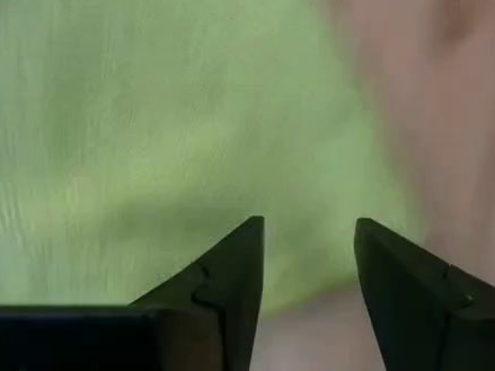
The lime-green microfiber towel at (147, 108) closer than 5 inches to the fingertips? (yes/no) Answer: Yes
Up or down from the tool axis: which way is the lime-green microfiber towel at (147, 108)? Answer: Up
